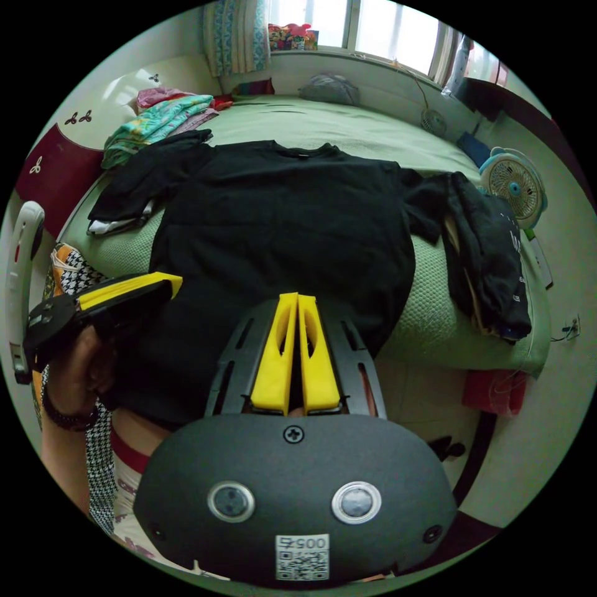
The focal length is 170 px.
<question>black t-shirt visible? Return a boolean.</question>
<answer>true</answer>
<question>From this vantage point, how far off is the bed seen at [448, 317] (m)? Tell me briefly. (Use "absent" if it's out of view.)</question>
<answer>The z-distance from the camera to the bed seen at [448, 317] is 0.23 meters.</answer>
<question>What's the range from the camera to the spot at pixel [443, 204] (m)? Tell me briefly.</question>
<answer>In camera coordinates, the spot at pixel [443, 204] has a depth of 0.26 meters.</answer>
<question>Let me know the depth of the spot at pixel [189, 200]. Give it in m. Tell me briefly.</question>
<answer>The spot at pixel [189, 200] lies at roughly 0.29 meters from the camera.</answer>
